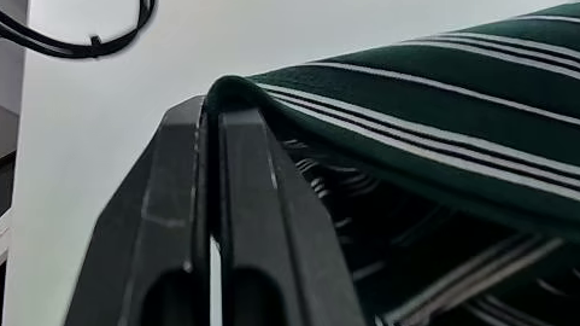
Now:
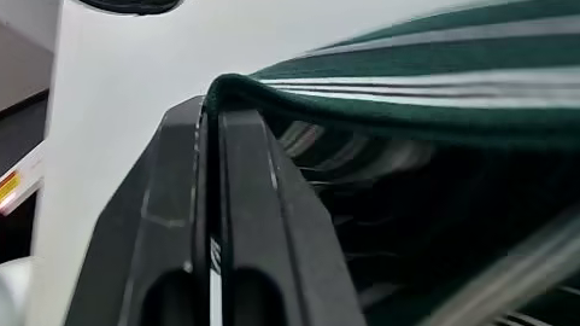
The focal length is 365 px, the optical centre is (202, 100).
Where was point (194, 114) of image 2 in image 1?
on the gripper
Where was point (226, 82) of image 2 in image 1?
on the gripper
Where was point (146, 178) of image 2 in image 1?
on the gripper
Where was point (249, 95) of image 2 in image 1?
on the gripper
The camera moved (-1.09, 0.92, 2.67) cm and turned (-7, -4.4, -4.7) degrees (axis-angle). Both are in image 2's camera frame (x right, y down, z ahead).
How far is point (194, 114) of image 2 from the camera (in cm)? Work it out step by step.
In image 1: it moves with the camera, so can't triangulate
Depth by eye: about 7.9 cm
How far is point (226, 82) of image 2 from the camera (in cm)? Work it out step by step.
In image 1: it moves with the camera, so can't triangulate
Depth by eye: about 8.8 cm
